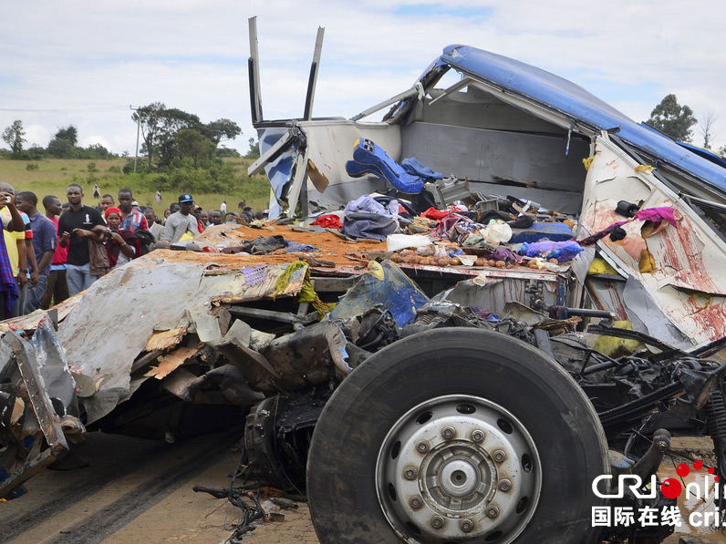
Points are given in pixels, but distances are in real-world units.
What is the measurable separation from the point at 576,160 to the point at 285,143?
13.9 ft

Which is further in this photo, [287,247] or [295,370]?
[287,247]

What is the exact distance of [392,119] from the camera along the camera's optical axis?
1081cm

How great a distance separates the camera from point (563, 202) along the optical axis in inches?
402

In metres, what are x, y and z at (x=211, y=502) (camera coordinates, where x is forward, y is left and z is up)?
(3.87, 0.81, -1.23)

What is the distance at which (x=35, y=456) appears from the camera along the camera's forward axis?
3.17 metres

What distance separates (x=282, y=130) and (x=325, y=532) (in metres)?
7.25

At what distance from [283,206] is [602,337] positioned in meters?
5.18

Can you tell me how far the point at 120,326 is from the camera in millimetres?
4399

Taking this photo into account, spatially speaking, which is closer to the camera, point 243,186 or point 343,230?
point 343,230

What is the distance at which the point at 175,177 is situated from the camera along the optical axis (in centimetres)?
3198

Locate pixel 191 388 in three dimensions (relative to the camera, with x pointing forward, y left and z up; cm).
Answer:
(395, 93, -64)

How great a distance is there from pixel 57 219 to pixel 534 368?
853 cm

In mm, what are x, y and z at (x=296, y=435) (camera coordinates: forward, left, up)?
(3607, 329, -811)

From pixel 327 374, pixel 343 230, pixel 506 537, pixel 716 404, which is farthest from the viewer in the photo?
pixel 343 230

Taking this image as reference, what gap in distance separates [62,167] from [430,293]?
34198 millimetres

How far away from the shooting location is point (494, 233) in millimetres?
6820

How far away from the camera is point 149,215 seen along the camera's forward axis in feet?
42.4

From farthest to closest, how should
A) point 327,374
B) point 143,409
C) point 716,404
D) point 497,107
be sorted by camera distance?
point 497,107, point 143,409, point 327,374, point 716,404

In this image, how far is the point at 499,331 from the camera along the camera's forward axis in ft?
12.2

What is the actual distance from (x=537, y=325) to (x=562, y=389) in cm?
214

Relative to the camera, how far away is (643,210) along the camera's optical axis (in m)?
6.39

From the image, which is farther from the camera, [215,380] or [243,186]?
[243,186]
